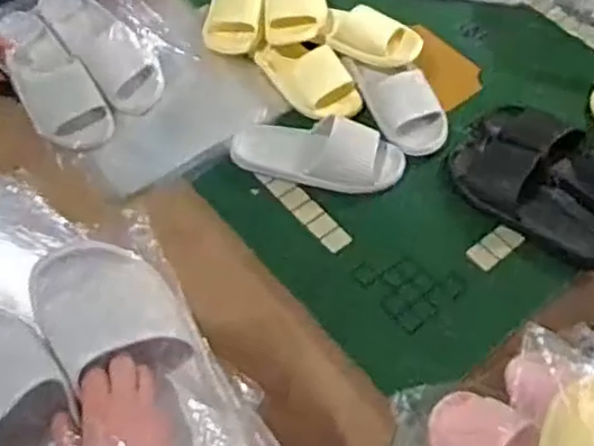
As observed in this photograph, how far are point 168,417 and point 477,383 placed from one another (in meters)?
0.455

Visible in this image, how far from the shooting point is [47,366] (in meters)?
0.593

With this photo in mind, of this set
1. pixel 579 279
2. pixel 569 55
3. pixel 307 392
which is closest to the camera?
pixel 307 392

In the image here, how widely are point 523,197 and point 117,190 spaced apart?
0.610m

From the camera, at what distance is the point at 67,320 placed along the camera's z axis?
626 mm

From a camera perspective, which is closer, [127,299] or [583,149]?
[127,299]

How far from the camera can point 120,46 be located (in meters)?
1.168

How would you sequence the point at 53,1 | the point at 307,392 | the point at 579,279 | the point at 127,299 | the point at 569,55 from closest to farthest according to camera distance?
the point at 127,299 < the point at 307,392 < the point at 579,279 < the point at 53,1 < the point at 569,55

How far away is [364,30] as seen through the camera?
1.223m

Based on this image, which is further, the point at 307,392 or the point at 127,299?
the point at 307,392

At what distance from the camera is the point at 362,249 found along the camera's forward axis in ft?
3.402

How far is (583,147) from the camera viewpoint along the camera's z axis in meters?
1.120

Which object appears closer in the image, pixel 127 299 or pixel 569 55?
pixel 127 299

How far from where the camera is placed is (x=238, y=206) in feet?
3.561

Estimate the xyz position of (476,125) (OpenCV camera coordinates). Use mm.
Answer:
(301, -166, 1196)

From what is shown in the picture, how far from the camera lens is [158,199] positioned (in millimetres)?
1064

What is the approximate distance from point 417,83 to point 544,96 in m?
0.252

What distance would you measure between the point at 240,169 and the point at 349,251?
219 millimetres

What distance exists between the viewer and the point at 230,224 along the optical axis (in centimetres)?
107.5

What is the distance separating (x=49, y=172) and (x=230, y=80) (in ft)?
1.079

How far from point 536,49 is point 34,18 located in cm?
90.0

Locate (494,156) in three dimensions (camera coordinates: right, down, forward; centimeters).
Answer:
(30.8, -10.6, 111.6)

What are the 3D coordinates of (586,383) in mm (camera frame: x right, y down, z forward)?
(322, 176, 815)
